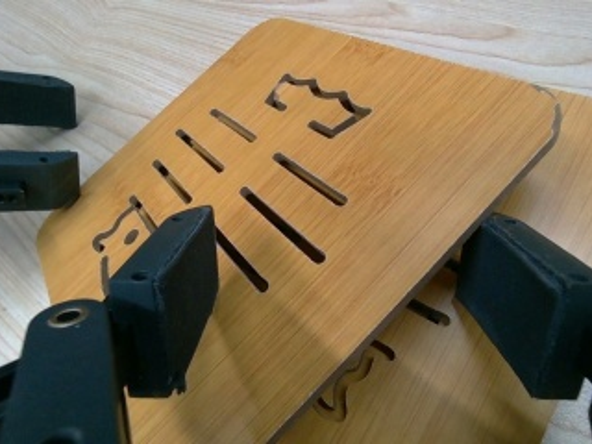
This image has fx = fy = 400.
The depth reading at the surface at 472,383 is 9.5 cm.
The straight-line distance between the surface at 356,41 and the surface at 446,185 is 8.1 cm.
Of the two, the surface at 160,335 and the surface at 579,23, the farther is the surface at 579,23.
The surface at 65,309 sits 6.6 cm from the camera.
